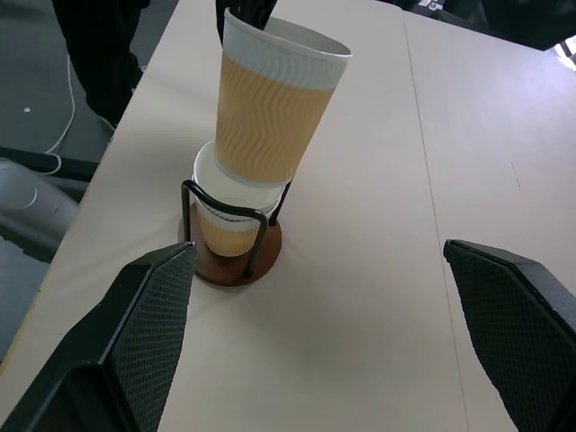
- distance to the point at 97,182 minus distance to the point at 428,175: -11.3cm
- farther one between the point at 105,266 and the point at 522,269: the point at 105,266
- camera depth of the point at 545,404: 6.5cm
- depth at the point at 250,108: 19.3cm
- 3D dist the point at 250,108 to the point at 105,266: 22.8cm
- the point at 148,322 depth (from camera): 7.0cm
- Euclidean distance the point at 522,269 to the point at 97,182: 38.6cm
